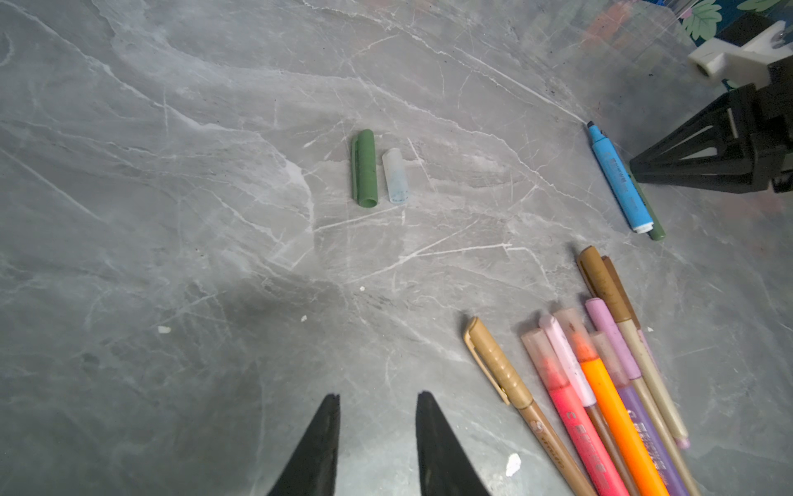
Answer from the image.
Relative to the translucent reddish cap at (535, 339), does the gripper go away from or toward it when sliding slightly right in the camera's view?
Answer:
toward
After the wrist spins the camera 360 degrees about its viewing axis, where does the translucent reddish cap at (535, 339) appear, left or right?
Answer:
right
